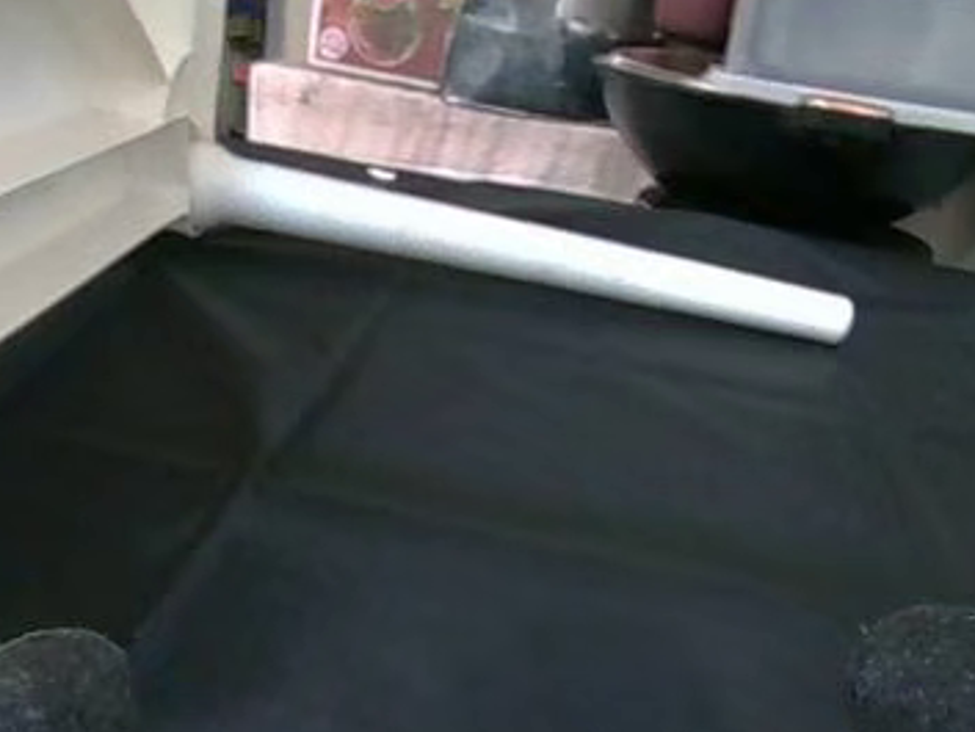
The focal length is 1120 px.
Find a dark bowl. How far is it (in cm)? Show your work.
Location: (802, 167)
Edges: (607, 102), (935, 202)
Apparent span = √((935 - 607)² + (202 - 102)²) = 343 px
Actual span ≈ 27.6 cm
Distance from the camera = focal length × actual span / apparent span = 1120 × 27.6 / 343 = 90.1 cm
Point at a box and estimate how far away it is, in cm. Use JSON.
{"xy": [901, 1], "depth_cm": 79.9}
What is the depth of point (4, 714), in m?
0.077
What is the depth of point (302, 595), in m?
0.321
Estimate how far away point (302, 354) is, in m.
0.490
